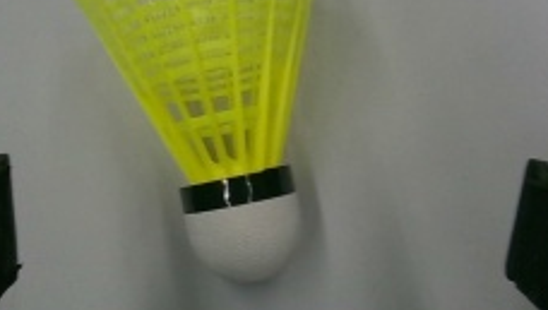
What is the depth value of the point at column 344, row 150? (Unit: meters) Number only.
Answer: 0.141
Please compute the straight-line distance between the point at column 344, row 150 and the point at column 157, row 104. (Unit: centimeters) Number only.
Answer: 5.4
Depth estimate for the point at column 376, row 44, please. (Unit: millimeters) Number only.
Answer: 151
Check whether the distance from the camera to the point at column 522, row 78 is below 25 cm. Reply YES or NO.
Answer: YES
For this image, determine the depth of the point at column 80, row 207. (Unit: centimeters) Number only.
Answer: 13.5
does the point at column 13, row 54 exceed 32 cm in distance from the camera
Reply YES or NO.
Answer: NO
